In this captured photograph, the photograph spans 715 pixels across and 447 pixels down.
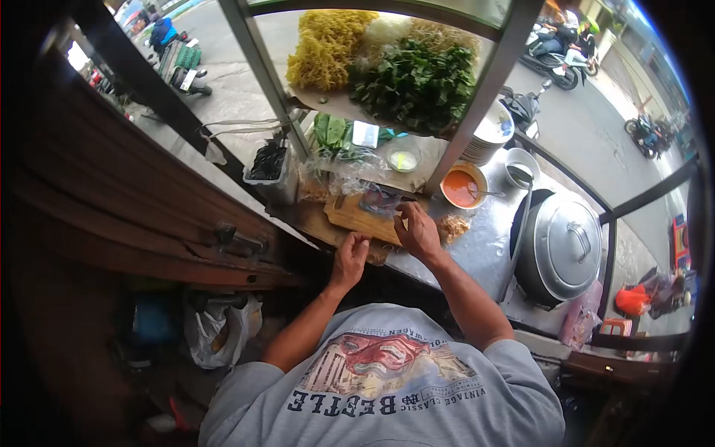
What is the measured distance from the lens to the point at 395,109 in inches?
14.63

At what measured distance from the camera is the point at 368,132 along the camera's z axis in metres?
0.638

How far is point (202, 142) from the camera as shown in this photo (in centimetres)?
35.4

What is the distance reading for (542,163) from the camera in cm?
193.6

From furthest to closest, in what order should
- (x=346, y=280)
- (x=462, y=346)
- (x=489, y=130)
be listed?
(x=489, y=130), (x=346, y=280), (x=462, y=346)

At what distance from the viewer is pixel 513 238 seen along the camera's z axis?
1.881 feet

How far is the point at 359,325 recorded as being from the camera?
16.37 inches

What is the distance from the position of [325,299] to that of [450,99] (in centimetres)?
45.2

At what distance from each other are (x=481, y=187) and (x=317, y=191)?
483mm

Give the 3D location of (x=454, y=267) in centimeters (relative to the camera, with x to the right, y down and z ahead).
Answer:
(20.1, 10.1, 42.7)

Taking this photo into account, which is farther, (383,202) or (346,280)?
(383,202)

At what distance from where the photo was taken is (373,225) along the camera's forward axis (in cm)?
61.9

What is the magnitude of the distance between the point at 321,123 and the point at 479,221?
0.561 m

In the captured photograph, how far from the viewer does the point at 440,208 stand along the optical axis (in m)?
0.684

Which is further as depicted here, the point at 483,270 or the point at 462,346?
the point at 483,270

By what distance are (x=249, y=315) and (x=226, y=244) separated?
330 mm

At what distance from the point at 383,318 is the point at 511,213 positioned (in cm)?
53.6

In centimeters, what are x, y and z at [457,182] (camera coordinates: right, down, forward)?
(30.5, -10.4, 63.0)

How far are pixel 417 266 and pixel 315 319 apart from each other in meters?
0.316

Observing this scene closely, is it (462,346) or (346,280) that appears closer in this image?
(462,346)

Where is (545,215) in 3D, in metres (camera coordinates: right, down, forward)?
(0.574, -0.006, 0.517)

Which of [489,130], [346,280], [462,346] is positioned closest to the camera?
[462,346]

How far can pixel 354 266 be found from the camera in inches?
18.59
